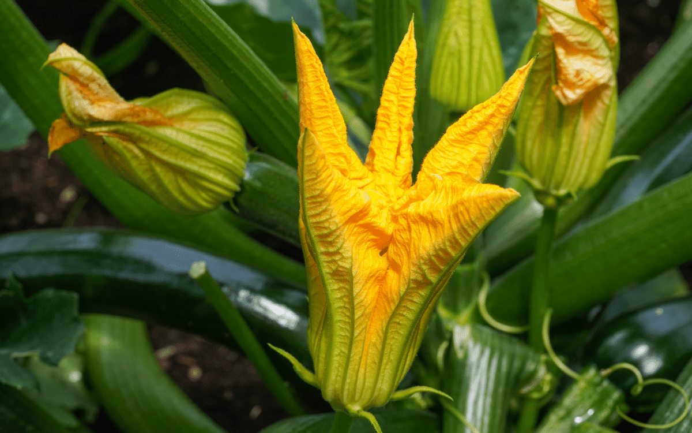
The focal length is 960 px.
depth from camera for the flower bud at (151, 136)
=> 33.9 centimetres.
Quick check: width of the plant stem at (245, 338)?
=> Somewhere near 0.7 centimetres.
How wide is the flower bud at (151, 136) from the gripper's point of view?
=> 3.7 centimetres or so.
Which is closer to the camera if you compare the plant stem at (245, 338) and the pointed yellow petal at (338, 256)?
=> The pointed yellow petal sits closer.
